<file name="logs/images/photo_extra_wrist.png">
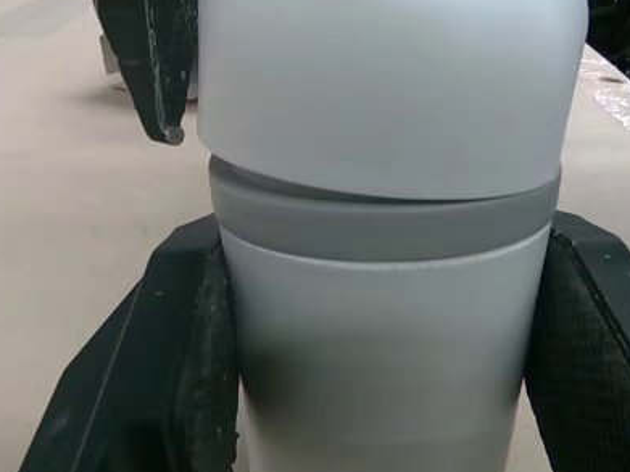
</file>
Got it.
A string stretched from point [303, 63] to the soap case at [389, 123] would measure 0.01 m.
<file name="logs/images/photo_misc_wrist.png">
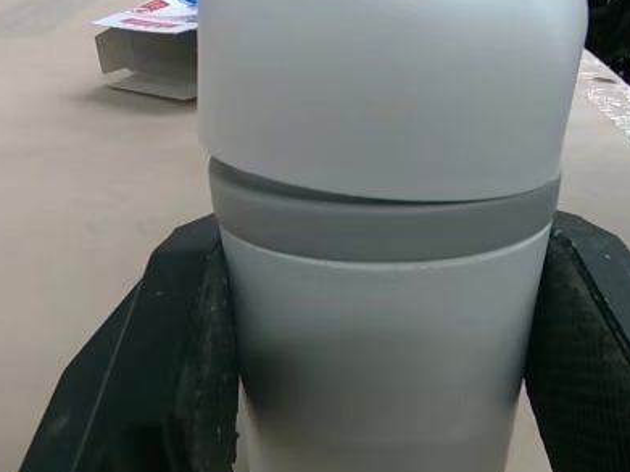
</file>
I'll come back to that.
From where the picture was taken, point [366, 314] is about 0.07 m away.
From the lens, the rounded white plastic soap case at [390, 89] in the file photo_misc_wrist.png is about 0.06 m away.
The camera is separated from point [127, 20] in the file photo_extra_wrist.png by 0.07 m.
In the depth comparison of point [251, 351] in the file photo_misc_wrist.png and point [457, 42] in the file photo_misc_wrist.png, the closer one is point [457, 42] in the file photo_misc_wrist.png.
